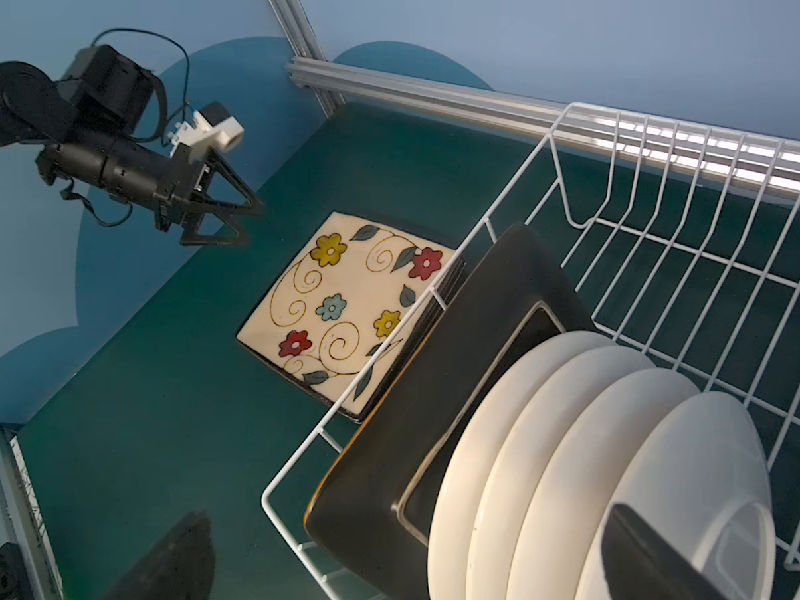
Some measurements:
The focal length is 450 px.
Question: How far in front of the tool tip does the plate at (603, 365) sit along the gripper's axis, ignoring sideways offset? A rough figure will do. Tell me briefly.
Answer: Around 140 mm to go.

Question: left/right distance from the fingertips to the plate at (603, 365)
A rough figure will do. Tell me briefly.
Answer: Approximately 114 mm right.

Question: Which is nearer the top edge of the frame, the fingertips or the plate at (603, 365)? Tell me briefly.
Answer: The plate at (603, 365) is nearer the top of the frame than the fingertips.

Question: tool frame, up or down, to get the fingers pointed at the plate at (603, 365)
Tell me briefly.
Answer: Move down.

